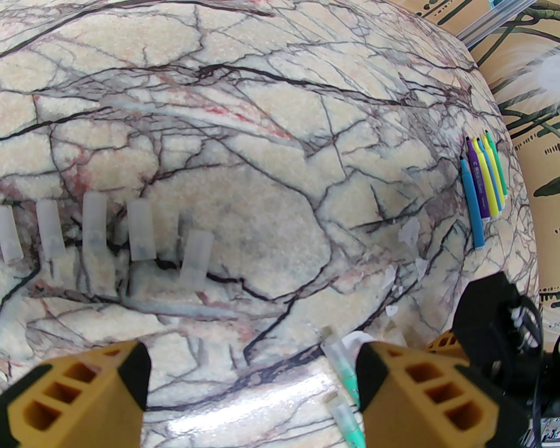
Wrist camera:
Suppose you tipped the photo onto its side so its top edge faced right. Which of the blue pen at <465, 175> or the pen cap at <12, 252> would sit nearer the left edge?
The pen cap
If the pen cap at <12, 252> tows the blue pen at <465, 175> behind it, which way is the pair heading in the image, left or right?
Left
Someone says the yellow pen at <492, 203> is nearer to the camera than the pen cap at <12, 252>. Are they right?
No
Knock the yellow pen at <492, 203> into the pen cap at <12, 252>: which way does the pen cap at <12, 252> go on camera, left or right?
Left
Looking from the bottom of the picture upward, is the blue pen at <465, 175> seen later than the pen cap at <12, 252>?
Yes
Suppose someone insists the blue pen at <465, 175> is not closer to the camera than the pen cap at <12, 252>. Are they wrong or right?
Right
